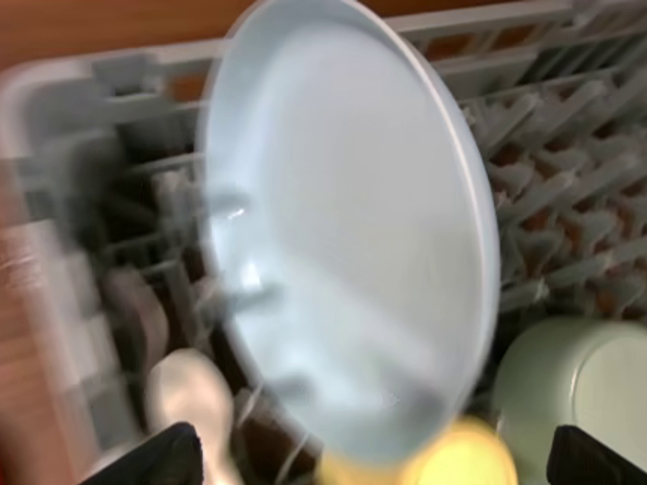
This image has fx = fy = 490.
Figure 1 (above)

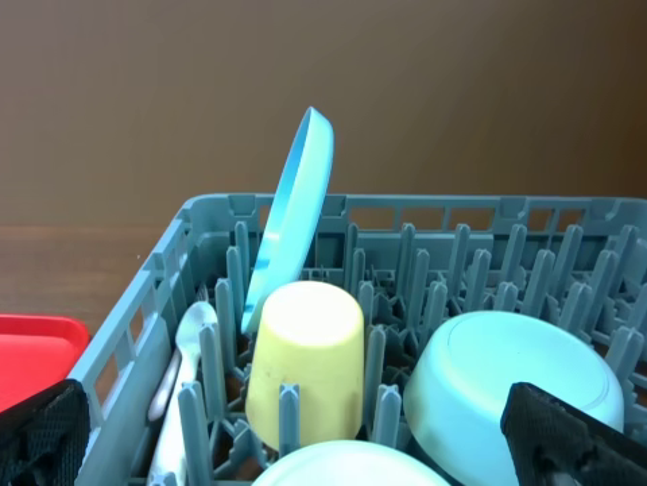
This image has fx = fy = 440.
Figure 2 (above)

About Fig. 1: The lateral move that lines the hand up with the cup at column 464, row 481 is 1.4 inches to the right.
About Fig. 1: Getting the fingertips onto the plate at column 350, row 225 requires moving 0.4 inches to the left, 0.2 inches up and 4.5 inches forward.
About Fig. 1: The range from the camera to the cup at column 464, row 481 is 7.8 inches.
